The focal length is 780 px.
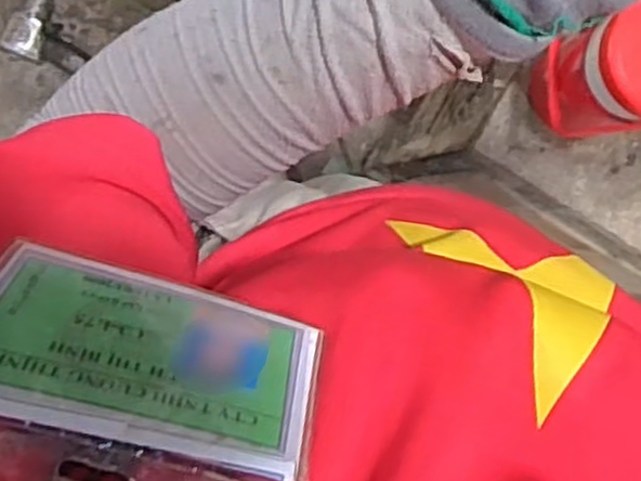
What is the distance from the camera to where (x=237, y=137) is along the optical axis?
28.3 cm

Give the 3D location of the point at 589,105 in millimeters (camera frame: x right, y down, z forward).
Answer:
(244, -122, 684)

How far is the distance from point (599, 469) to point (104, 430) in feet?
0.545

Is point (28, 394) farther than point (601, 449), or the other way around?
point (601, 449)

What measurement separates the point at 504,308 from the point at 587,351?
0.038 meters

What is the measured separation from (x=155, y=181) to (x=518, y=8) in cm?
14.1

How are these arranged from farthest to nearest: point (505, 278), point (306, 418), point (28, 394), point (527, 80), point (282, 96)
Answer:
1. point (527, 80)
2. point (505, 278)
3. point (282, 96)
4. point (306, 418)
5. point (28, 394)

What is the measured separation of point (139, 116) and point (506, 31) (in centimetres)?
13.6

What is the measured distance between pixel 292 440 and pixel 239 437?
14 mm

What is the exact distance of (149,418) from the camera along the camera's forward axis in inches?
8.07

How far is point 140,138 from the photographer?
11.25 inches

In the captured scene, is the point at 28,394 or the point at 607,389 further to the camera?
the point at 607,389

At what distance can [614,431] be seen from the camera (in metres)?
0.273

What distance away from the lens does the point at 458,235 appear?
1.299ft

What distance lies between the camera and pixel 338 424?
228mm

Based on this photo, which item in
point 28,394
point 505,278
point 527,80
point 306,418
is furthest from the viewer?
point 527,80

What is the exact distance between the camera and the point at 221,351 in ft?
0.769

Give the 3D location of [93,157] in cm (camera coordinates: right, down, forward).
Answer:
(-7.8, -2.9, 27.9)

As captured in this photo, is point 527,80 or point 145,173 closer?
point 145,173

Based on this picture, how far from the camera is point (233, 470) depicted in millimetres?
202

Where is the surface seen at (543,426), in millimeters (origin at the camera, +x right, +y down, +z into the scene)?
(78, 65, 272)

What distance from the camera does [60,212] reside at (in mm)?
263

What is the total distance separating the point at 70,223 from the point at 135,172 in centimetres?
3.1
